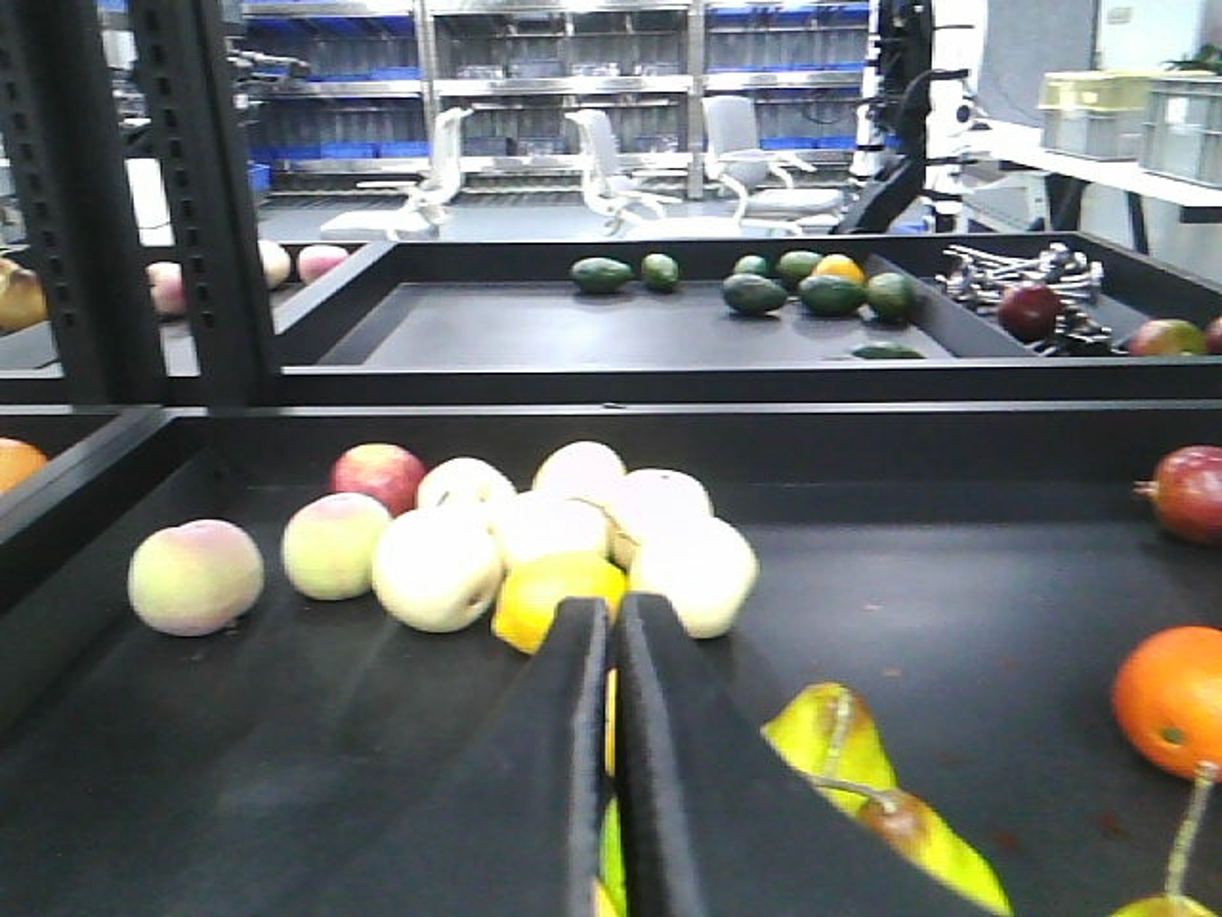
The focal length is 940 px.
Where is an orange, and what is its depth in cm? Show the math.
Location: (1169, 682)
Endpoints: (1167, 629), (1167, 770)
Apparent span = 770 - 629 = 141 px
Physical span ≈ 7.3 cm
Distance = focal length × physical span / apparent span = 940 × 7.3 / 141 = 48.7 cm
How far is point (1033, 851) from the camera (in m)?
0.458
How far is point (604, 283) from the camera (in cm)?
150.5
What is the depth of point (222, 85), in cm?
83.0
